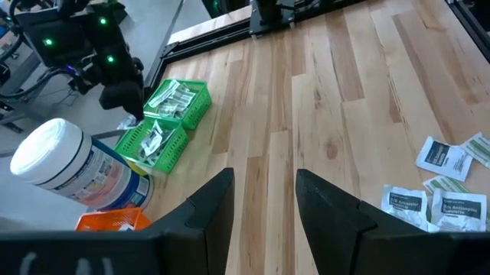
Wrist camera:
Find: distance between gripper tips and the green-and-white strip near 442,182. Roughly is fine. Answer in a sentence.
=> It measures 33 cm.
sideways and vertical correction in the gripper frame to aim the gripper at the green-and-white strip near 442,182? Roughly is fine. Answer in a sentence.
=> The gripper should go 25 cm right and 11 cm down.
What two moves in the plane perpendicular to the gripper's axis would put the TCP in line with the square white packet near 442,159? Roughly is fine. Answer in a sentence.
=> The in-plane displacement from the gripper axis to the square white packet near 442,159 amounts to 26 cm right and 8 cm down.
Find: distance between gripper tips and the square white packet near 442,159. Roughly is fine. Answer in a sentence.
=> It measures 34 cm.
